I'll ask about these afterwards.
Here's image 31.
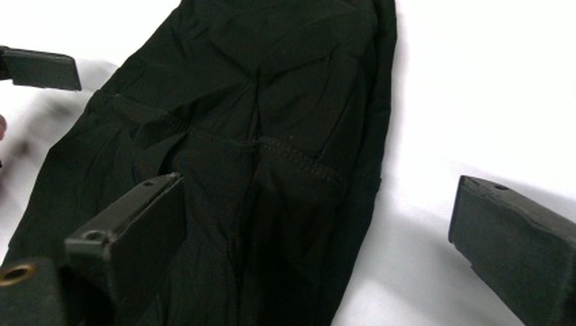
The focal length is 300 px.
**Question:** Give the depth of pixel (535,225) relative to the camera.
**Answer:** Roughly 6.2 cm

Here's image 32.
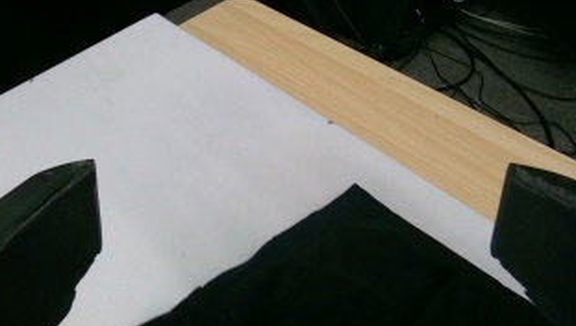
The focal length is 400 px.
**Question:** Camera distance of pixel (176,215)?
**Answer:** Roughly 22.9 cm

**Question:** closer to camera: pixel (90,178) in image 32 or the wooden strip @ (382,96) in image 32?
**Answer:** Pixel (90,178) in image 32

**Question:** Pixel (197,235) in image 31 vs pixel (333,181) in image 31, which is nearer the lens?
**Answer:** Pixel (333,181) in image 31

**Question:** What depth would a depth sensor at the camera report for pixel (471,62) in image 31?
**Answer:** Roughly 12.9 cm

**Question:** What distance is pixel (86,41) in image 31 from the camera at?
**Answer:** Roughly 26.8 cm

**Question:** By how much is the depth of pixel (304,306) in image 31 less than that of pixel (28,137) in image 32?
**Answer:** 15.3 cm

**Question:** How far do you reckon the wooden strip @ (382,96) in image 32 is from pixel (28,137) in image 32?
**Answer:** Roughly 26.1 cm

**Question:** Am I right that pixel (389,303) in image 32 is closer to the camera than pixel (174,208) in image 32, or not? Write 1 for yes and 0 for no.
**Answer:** 1

